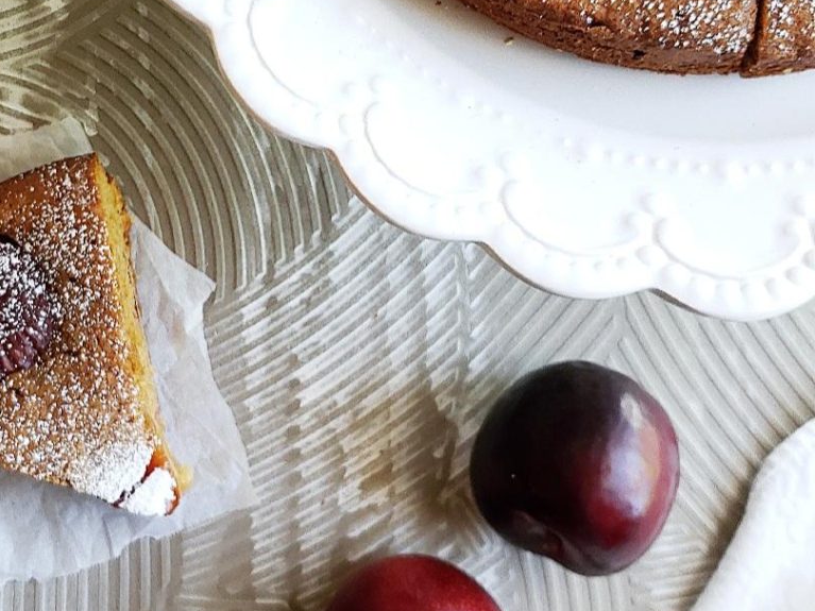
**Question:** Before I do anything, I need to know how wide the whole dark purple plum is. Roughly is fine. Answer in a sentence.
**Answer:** The whole dark purple plum is approximately 6 centimeters in width.

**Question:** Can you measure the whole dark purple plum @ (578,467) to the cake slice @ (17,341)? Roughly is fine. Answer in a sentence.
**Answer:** The direct distance between the whole dark purple plum @ (578,467) and the cake slice @ (17,341) works out to 16 centimeters.

